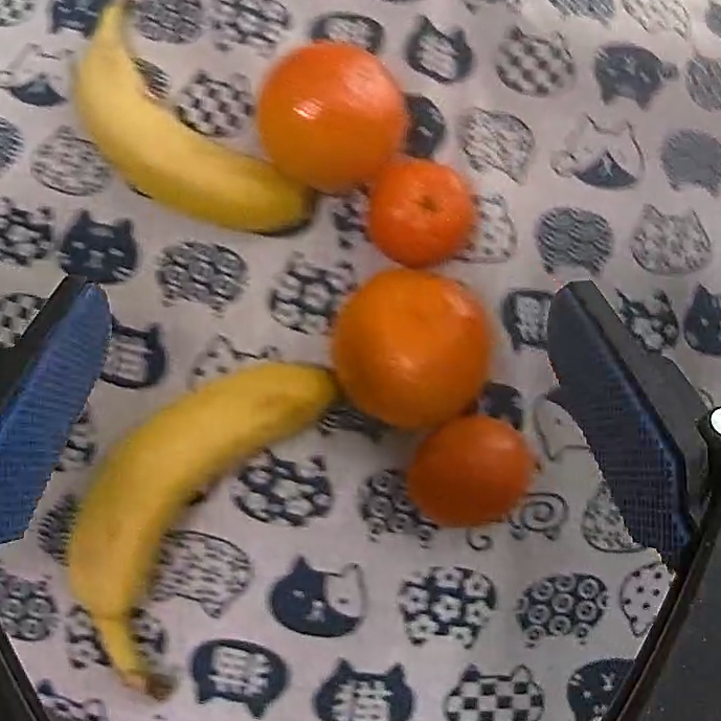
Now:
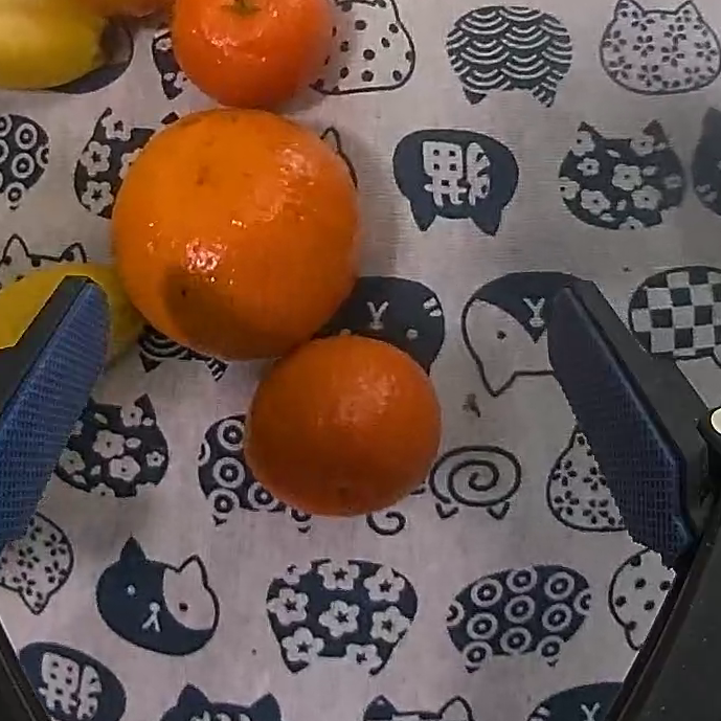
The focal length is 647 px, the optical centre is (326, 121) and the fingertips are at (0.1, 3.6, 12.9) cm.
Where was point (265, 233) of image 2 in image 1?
[446, 351]
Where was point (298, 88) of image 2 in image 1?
[450, 258]
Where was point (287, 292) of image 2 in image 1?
[454, 387]
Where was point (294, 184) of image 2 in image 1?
[465, 322]
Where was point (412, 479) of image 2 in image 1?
[501, 512]
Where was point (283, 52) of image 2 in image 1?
[450, 237]
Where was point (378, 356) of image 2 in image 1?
[496, 428]
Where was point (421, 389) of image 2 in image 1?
[520, 449]
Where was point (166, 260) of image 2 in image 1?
[385, 364]
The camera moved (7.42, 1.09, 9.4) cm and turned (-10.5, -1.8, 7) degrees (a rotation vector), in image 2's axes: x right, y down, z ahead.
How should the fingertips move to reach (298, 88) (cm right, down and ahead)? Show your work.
Match in image 1: (450, 258)
Lens distortion: small
Corrected for the turn = (450, 258) rotated by (10.5, 1.8, -7) degrees = (477, 121)
Shift in x = 477 − 298 = 179 px
Pixels from centre = 477 − 326 = 151 px
Depth = (focal length × move right − pixels from centre × move ahead) / shift = (647 × 7.42 − 151 × 9.4) / 179 = (4800.74 − 1419.4) / 179 = 3381.34 / 179 = 18.9 cm
Right of the camera = (x − centre x) × depth / focal length = (298 − 326) × 18.9 / 647 = -0.8 cm
Down from the camera = (y − centre y) × depth / focal length = (88 − 121) × 18.9 / 647 = -1.0 cm
Offset = (right, down, depth) − fingertips = (-0.8, -1.0, 18.9) − (0.1, 3.6, 12.9) = (-0.9, -4.6, 6.0) cm
Between the fingers? no
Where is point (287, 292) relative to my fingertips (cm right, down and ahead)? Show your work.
Match in image 1: (454, 387)
Lens distortion: too large to triangulate
Depth ≈ 14.4 cm
Right of the camera = (x − centre x) × depth / focal length = (287 − 326) × 14.4 / 647 = -0.9 cm
Down from the camera = (y − centre y) × depth / focal length = (292 − 121) × 14.4 / 647 = 3.8 cm
Offset = (right, down, depth) − fingertips = (-0.9, 3.8, 14.4) − (0.1, 3.6, 12.9) = (-1.0, 0.2, 1.5) cm
Between the fingers? maybe
